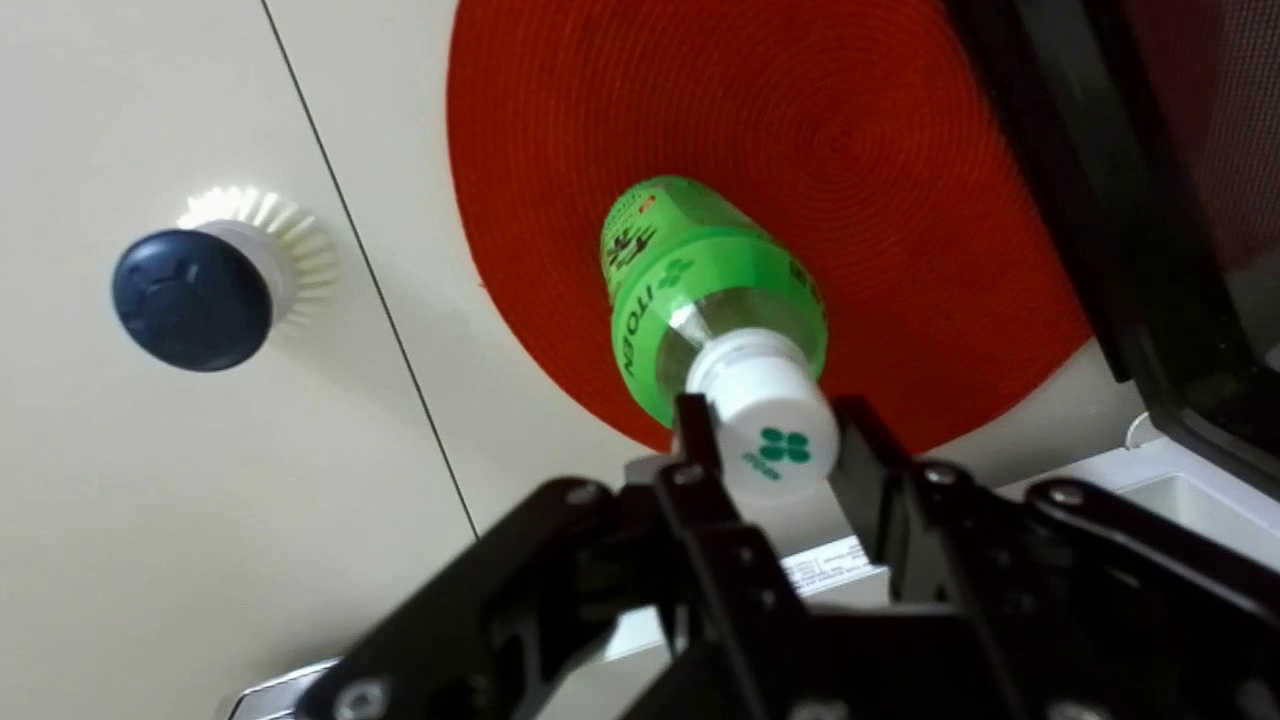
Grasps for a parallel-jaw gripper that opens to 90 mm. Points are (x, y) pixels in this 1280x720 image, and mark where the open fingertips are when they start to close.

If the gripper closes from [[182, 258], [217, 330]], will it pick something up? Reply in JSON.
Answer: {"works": false, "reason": "too_narrow"}

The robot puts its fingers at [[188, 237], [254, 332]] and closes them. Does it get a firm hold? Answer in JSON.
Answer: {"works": false, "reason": "too_narrow"}

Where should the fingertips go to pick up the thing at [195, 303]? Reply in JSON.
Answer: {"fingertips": [[155, 200], [284, 364]]}

